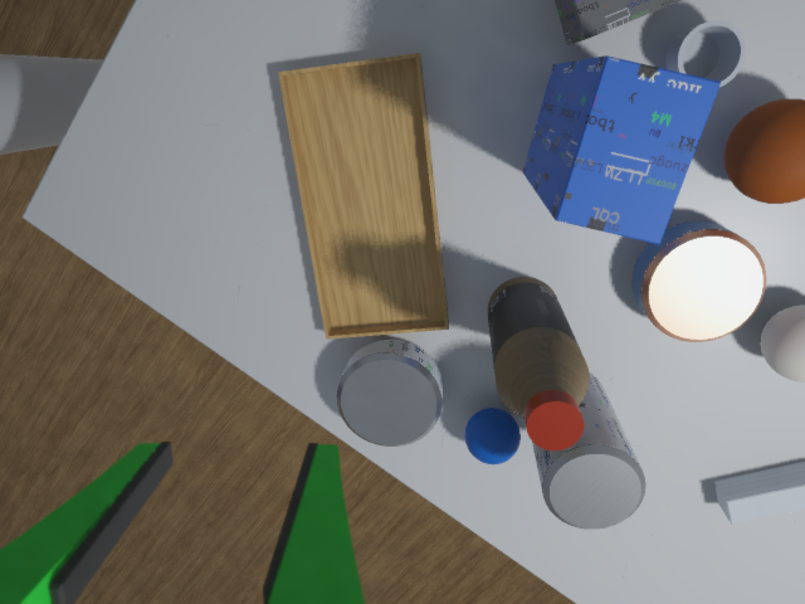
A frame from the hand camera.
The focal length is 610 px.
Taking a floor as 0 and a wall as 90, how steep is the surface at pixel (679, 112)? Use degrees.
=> 0
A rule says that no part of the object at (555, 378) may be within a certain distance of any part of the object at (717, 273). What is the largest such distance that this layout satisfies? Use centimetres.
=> 5.6
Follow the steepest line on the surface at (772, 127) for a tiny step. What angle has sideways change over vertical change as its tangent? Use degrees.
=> 40
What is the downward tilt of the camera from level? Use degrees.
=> 69
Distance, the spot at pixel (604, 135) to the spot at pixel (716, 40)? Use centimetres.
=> 19.8
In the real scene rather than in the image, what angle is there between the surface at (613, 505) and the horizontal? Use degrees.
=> 0
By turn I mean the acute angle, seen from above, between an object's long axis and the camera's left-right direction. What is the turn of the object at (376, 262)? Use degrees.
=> 83
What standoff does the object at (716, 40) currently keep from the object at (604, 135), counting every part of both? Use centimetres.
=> 2.5
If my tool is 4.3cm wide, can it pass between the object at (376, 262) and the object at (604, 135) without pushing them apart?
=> Yes.
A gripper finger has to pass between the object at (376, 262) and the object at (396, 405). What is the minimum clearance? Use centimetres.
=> 0.9
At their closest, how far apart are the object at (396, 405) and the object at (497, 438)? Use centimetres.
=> 2.5
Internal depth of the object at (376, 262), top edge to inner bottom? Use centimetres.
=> 1.2
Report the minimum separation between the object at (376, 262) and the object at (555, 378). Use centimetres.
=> 3.1
